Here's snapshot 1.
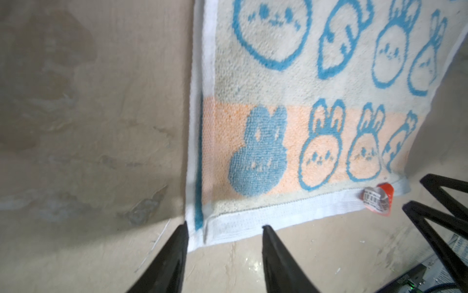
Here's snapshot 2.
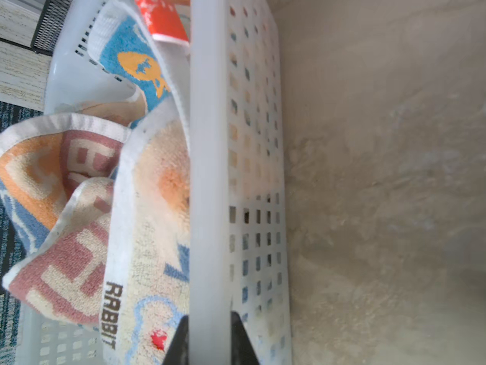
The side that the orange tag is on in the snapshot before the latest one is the right.
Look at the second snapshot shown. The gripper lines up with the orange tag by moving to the left.
